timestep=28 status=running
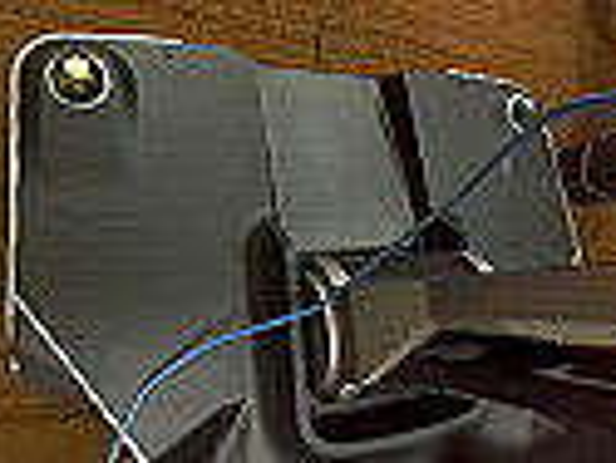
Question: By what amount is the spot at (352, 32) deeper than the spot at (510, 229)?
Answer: approx. 24.9 centimeters

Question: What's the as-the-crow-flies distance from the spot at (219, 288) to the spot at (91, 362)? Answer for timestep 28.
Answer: approx. 11.8 centimeters

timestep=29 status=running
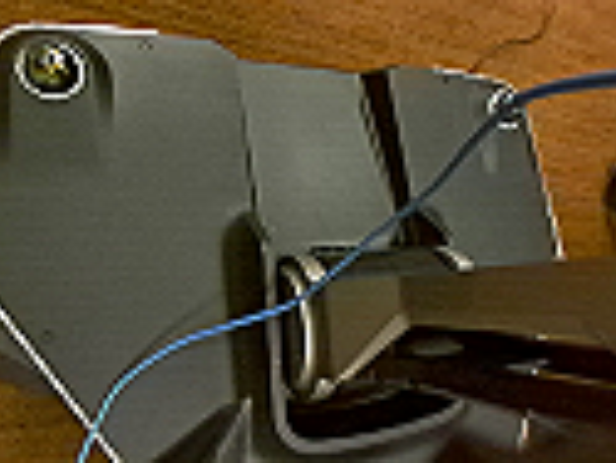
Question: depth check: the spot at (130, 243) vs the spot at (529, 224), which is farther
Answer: the spot at (529, 224)

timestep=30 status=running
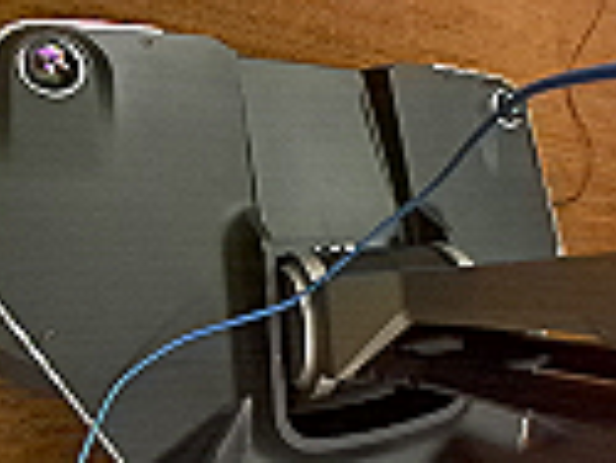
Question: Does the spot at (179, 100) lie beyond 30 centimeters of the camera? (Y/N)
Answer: Y

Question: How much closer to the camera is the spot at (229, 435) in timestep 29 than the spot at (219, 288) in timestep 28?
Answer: 31.1 centimeters

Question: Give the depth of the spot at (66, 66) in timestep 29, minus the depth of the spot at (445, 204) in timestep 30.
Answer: -14.5 centimeters

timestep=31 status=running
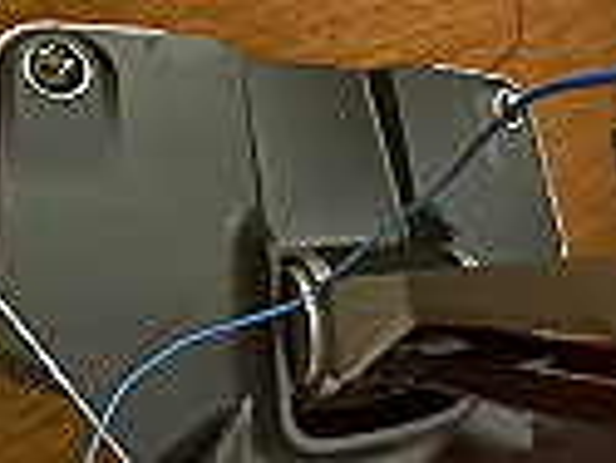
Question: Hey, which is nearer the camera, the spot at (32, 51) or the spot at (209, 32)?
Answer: the spot at (32, 51)

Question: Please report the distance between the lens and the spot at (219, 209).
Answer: approx. 43.2 centimeters

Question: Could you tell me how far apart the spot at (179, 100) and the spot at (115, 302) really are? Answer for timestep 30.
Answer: approx. 20.0 centimeters

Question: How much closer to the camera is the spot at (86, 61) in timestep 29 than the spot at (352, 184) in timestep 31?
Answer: 11.7 centimeters

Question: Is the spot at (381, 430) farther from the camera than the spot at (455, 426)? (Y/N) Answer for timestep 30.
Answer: N

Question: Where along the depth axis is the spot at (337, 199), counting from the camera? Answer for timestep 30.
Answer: approx. 51.2 centimeters

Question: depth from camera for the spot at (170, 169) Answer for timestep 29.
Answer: approx. 42.0 centimeters

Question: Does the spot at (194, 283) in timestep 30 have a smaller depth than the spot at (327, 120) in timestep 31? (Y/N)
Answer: Y

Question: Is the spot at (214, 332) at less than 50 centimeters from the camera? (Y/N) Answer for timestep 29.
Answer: Y

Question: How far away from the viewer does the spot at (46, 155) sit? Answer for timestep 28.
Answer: approx. 38.6 centimeters

